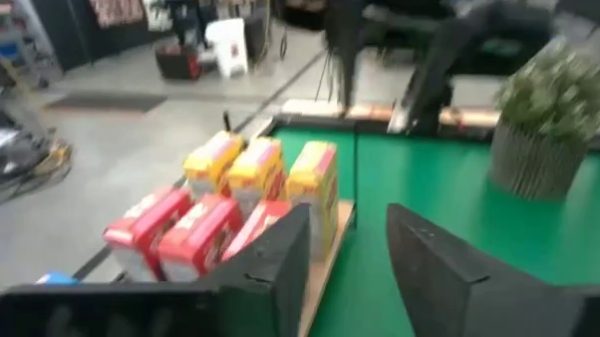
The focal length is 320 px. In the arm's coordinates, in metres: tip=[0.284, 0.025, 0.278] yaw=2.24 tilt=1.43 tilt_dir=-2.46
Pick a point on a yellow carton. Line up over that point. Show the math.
Yellow carton: pixel (311, 182)
Spot straight below the gripper: below the picture
Offset right in the picture ≈ -0.025 m
Offset up in the picture ≈ 0.198 m
Picture right, in the arm's axes = (cos(yaw), sin(yaw)) = (cos(2.24), sin(2.24)) = (-0.620, 0.784)
Picture up, in the arm's axes = (-sin(yaw), cos(yaw)) = (-0.784, -0.620)
Move = offset right * picture right + offset up * picture up = -0.025 * (-0.620, 0.784) + 0.198 * (-0.784, -0.620) = (-0.140, -0.142) m
Goal = tip + move = (0.284, 0.025) + (-0.140, -0.142) = (0.144, -0.117) m
Distance to move = sqrt((-0.140)^2 + (-0.142)^2) = 0.199 m
Lined up before moving (within 0.02 m)? 0.199 >= 0.02, so no
